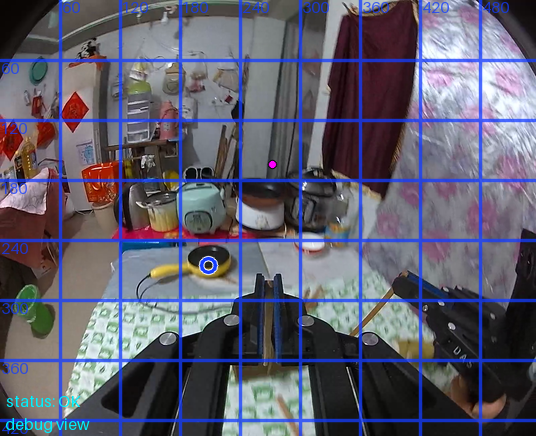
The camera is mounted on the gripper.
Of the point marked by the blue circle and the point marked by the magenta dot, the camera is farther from the point marked by the magenta dot.
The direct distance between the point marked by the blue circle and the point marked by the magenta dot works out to 73.2 inches.
